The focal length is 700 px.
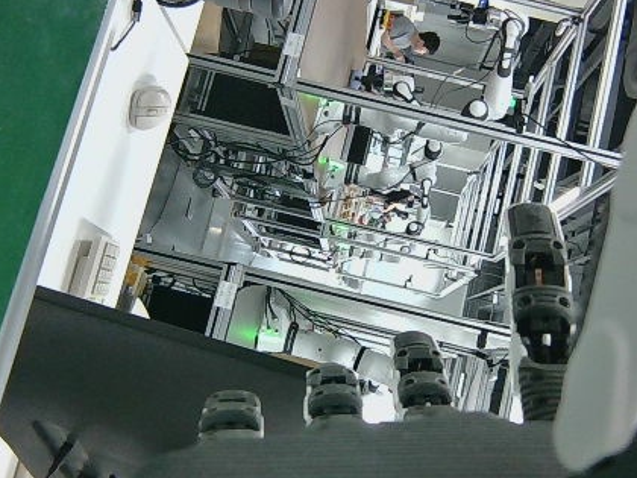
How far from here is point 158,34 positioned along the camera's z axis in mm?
1102

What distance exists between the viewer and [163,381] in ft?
1.626

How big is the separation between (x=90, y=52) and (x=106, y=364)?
29.0cm

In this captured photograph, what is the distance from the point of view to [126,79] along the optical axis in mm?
1016

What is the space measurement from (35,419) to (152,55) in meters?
0.644

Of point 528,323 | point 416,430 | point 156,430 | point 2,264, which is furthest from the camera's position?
point 156,430

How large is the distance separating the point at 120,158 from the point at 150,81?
0.447ft

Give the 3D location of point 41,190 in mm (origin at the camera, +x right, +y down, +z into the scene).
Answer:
(-97, -17, 256)

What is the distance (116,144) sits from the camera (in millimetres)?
1034

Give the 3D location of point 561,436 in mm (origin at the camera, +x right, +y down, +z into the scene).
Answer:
(26, 21, 74)

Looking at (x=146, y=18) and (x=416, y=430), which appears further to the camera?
(x=146, y=18)

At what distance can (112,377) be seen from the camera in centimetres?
51.0

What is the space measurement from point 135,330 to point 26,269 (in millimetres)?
217

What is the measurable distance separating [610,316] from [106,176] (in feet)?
3.344

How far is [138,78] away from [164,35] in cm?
10.7

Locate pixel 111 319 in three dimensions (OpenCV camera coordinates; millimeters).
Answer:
(-135, 53, 473)

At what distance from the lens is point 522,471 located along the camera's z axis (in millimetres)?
82

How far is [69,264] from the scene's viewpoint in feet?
3.187

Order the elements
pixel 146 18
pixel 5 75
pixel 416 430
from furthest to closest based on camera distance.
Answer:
pixel 146 18 → pixel 5 75 → pixel 416 430

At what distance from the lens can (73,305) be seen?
477 mm

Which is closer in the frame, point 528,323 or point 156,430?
point 528,323

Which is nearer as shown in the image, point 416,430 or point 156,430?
point 416,430

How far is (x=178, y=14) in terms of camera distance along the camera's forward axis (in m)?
1.160
